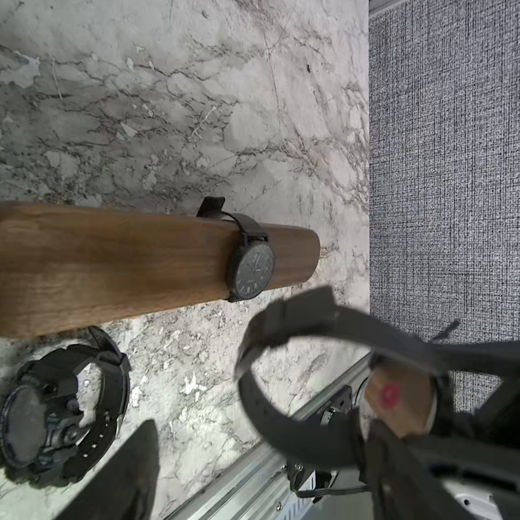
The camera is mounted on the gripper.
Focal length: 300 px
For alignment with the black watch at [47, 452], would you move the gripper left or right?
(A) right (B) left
(B) left
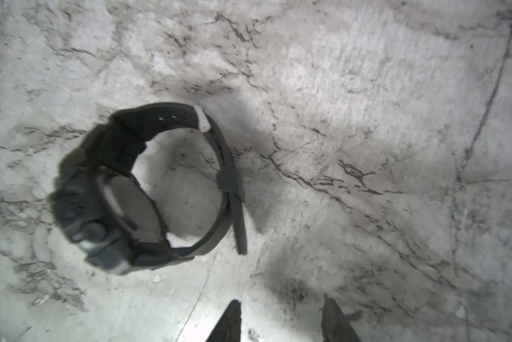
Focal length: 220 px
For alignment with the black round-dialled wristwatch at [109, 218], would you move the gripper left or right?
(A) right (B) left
(B) left
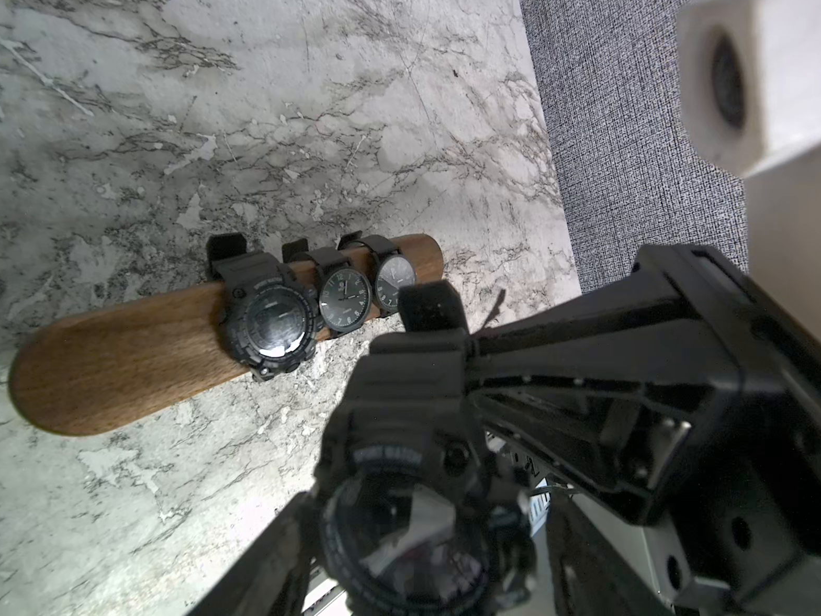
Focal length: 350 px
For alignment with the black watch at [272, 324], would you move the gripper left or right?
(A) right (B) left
(B) left
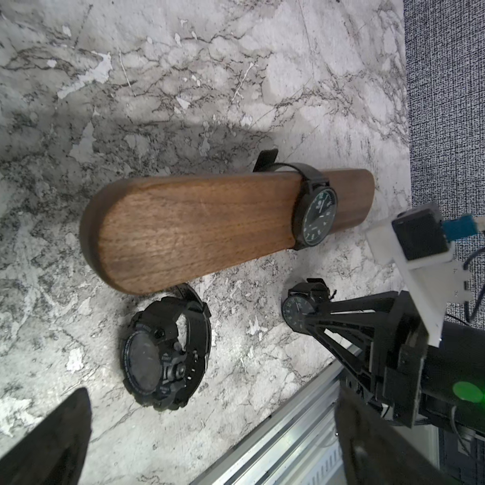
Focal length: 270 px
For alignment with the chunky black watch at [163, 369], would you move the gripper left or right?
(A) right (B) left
(B) left
